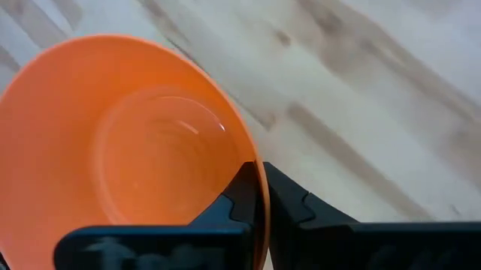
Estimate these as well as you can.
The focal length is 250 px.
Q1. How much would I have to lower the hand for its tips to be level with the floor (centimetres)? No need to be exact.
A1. About 16 centimetres

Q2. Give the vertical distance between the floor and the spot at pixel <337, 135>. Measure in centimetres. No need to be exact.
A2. About 0 centimetres

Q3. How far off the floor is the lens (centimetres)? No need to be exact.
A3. About 26 centimetres

